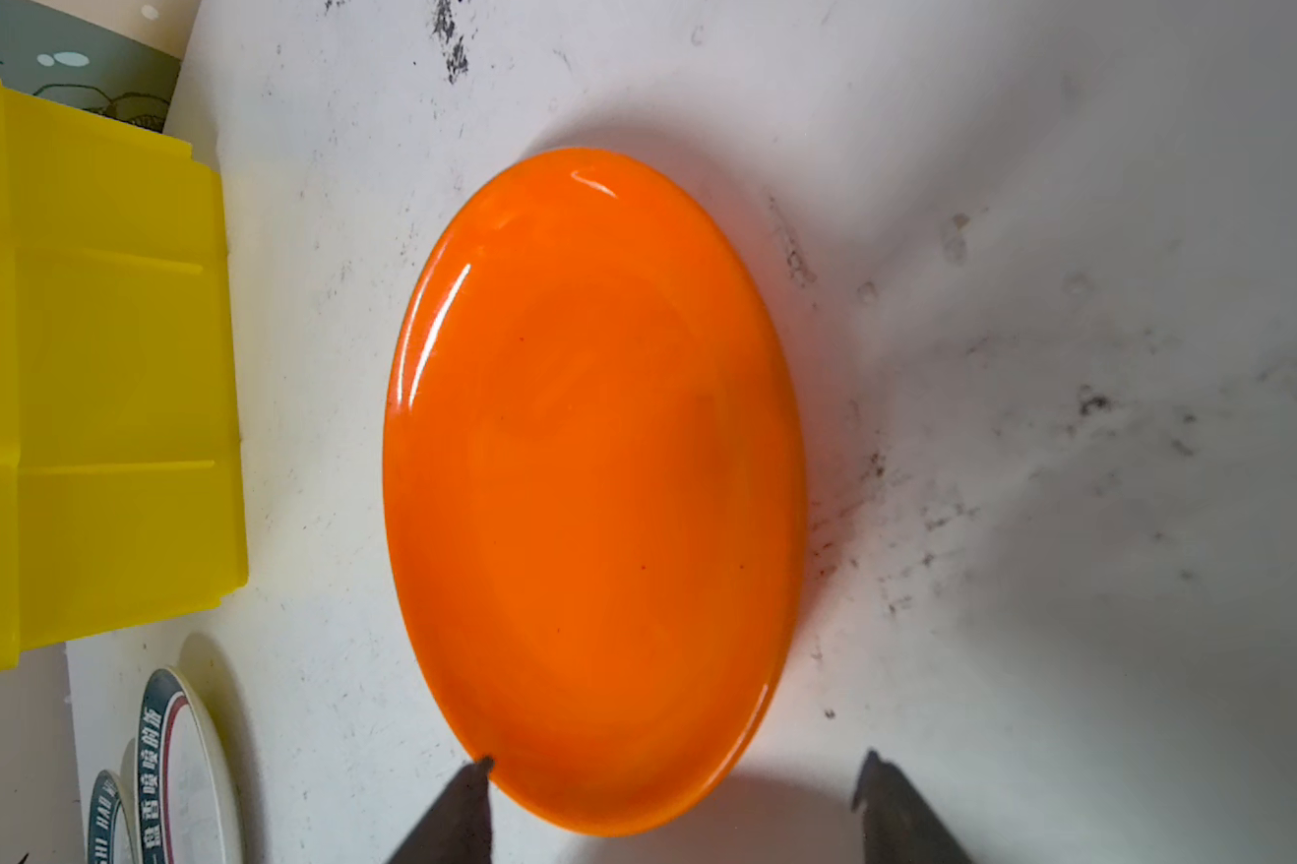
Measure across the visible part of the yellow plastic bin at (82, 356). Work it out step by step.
Actual size ≈ 22.6 cm
Edges: (77, 110), (92, 633)
Size in pixels = √((92 - 77)² + (633 - 110)²) = 523 px
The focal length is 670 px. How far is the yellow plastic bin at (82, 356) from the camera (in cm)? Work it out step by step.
Depth = focal length × actual size / size in pixels = 670 × 22.6 / 523 = 29.0 cm
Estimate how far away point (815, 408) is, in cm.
13.4
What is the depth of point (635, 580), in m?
0.16
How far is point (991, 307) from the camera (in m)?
0.11
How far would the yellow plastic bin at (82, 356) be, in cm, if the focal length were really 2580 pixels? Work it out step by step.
Depth = focal length × actual size / size in pixels = 2580 × 22.6 / 523 = 111.5 cm
